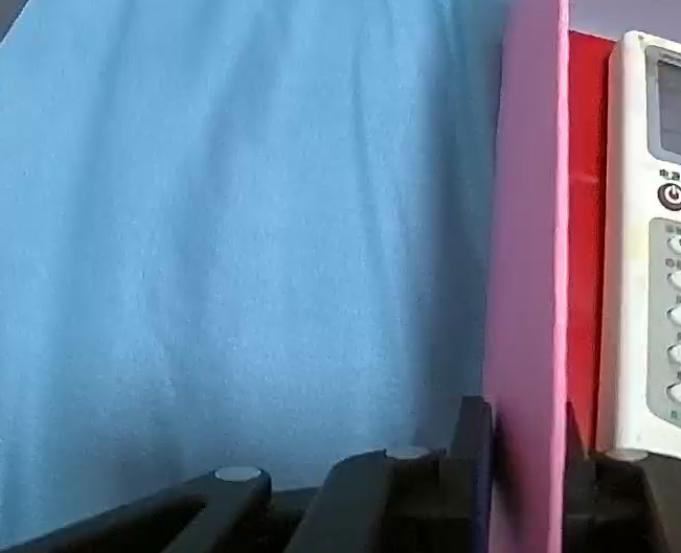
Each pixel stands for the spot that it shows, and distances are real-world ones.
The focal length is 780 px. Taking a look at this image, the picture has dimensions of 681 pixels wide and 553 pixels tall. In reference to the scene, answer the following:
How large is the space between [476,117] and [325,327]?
92mm

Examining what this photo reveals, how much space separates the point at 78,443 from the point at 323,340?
7.9 cm

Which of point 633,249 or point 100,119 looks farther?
point 100,119

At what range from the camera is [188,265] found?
0.776ft

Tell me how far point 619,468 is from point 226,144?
0.183 metres

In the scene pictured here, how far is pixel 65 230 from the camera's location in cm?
24.1

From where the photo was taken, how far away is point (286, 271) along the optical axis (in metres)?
0.236

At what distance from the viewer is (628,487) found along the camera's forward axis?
99 mm

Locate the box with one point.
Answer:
(530, 176)

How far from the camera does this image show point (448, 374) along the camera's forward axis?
0.740ft

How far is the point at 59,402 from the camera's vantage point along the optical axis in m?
0.221

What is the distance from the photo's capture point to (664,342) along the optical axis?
7.16 inches

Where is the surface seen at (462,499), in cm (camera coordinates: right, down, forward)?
(1.6, 3.0, 10.2)

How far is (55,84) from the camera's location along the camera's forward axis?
0.263m

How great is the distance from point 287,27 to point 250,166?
6.0 cm

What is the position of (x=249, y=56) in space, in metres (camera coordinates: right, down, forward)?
(-0.034, -0.076, 0.268)

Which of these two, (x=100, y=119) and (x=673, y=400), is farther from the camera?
(x=100, y=119)

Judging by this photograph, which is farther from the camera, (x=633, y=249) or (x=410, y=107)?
(x=410, y=107)
